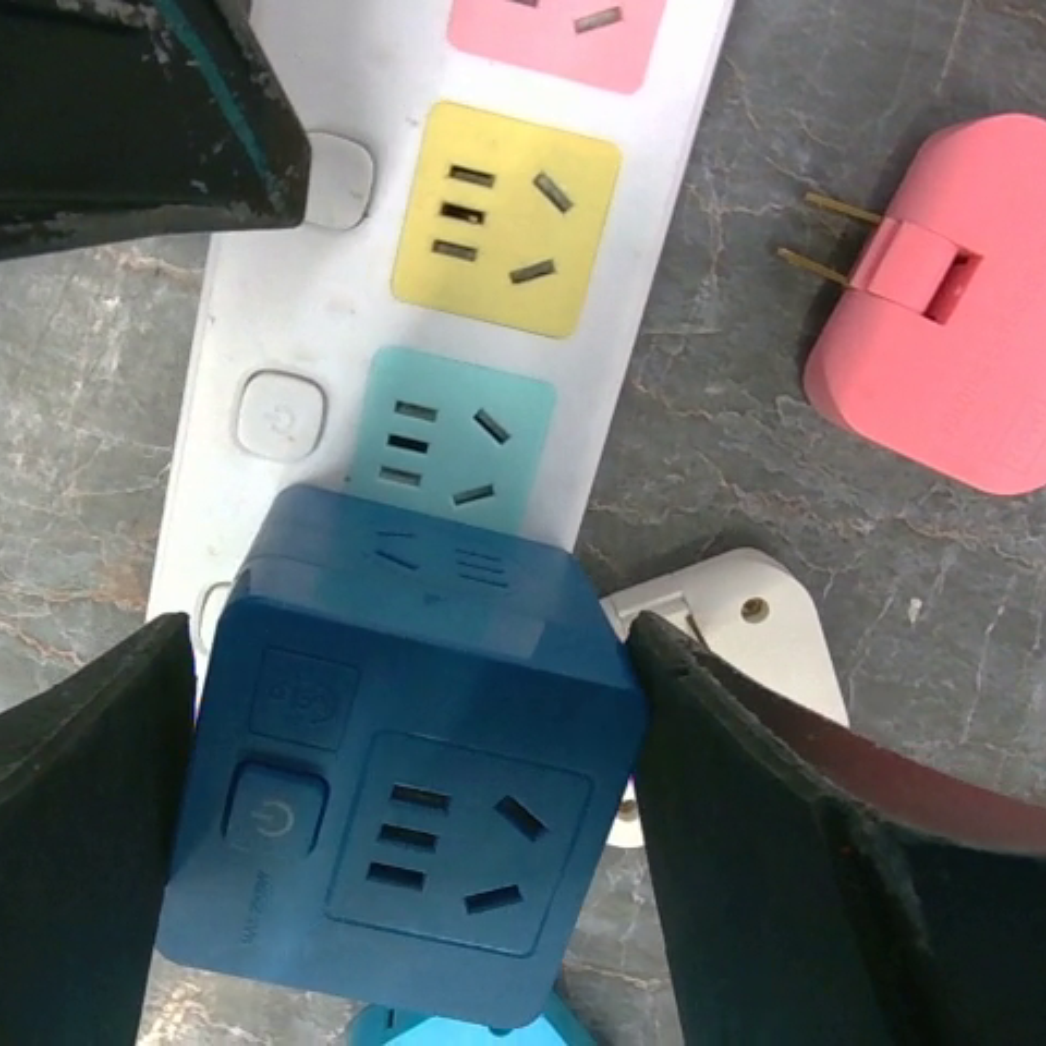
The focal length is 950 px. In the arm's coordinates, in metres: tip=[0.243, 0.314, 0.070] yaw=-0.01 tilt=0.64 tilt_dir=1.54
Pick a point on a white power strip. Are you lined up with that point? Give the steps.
White power strip: at (471, 147)
Where the gripper would land if lowered vertically: (408, 632)
Error right in the picture ≈ 0.012 m
Error up in the picture ≈ 0.076 m
Picture right, in the arm's axes = (cos(yaw), sin(yaw)) = (cos(-0.01), sin(-0.01)) = (1.000, -0.010)
Picture up, in the arm's axes = (-sin(yaw), cos(yaw)) = (0.010, 1.000)
Move = error right · picture right + error up · picture up = 0.012 · (1.000, -0.010) + 0.076 · (0.010, 1.000) = (0.013, 0.076) m
Target = tip + move = (0.243, 0.314) + (0.013, 0.076) = (0.256, 0.390) m
Distance to move = √(0.013² + 0.076²) = 0.077 m
Lined up (within 0.02 m)? 0.077 ≥ 0.02, so no
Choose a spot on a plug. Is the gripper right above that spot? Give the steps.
Plug: at (1023, 273)
Where the gripper would land if lowered vertically: (408, 632)
Error right in the picture ≈ 0.118 m
Error up in the picture ≈ 0.055 m
Picture right, in the arm's axes = (cos(yaw), sin(yaw)) = (cos(-0.01), sin(-0.01)) = (1.000, -0.010)
Picture up, in the arm's axes = (-sin(yaw), cos(yaw)) = (0.010, 1.000)
Move = error right · picture right + error up · picture up = 0.118 · (1.000, -0.010) + 0.055 · (0.010, 1.000) = (0.119, 0.054) m
Target = tip + move = (0.243, 0.314) + (0.119, 0.054) = (0.362, 0.368) m
Distance to move = √(0.119² + 0.054²) = 0.131 m
Lined up (within 0.02 m)? 0.131 ≥ 0.02, so no
